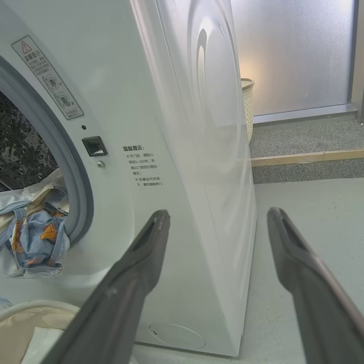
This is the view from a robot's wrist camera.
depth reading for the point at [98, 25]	201 millimeters
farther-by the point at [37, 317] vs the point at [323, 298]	450 millimeters
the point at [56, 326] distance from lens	500 millimeters
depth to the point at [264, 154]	934 millimeters
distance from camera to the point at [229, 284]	421 millimeters
